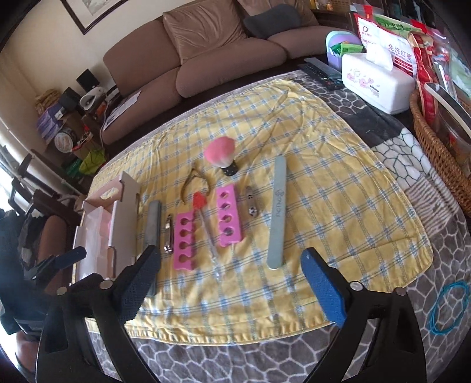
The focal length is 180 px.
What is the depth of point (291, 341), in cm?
15.1
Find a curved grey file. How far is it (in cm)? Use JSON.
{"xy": [278, 208], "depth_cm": 23.9}
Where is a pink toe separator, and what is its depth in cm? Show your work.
Pixel: (228, 214)
Edges: (217, 217), (238, 213)
Span in the image = √((238 - 217)² + (217 - 213)²) = 21 px
True span ≈ 3.1 cm
Distance = focal length × true span / span in the image = 180 × 3.1 / 21 = 26.6 cm
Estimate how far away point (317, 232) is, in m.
0.21
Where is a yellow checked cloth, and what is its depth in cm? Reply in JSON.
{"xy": [347, 209], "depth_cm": 20.7}
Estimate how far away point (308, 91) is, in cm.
36.2
